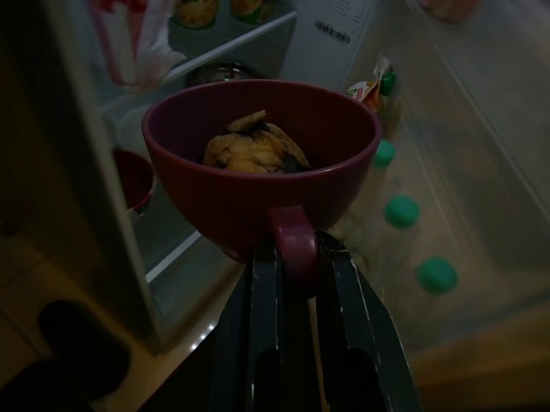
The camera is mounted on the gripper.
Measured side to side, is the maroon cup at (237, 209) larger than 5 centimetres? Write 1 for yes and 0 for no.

1

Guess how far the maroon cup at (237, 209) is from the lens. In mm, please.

108

